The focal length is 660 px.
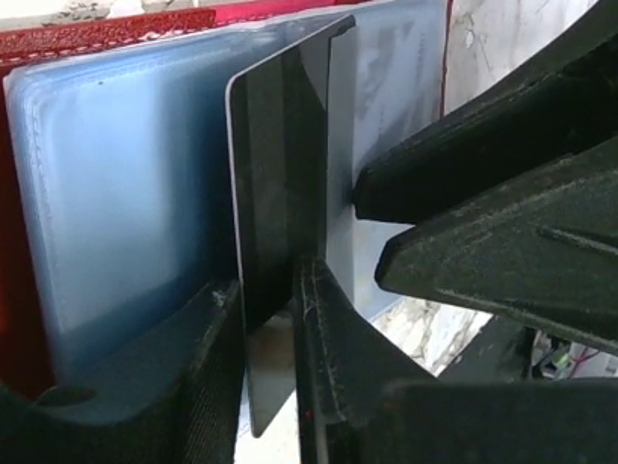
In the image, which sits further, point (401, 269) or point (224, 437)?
point (401, 269)

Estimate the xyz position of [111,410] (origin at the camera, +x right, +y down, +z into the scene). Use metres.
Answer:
(-0.021, 0.018, 0.069)

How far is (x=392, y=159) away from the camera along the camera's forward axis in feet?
0.55

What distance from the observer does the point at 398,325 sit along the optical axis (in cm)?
24.9

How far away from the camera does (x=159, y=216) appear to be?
0.12 metres

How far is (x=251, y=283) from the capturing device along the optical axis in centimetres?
13.4

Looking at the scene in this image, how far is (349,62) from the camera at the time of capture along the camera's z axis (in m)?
0.15

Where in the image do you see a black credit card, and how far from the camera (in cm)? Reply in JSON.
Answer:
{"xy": [278, 167], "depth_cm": 13.3}

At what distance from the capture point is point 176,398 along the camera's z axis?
74 mm

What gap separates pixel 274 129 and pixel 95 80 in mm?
40

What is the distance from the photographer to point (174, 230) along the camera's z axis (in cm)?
11.9

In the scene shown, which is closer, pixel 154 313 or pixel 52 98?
pixel 52 98

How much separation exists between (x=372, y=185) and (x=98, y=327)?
8.2cm

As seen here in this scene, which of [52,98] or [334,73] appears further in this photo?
[334,73]

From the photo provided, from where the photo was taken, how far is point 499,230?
5.46 inches

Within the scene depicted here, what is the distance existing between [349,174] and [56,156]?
8.6 centimetres

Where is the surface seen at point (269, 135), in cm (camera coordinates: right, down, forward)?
(-0.8, -1.9, 12.7)

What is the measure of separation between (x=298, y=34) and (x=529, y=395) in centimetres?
11.4
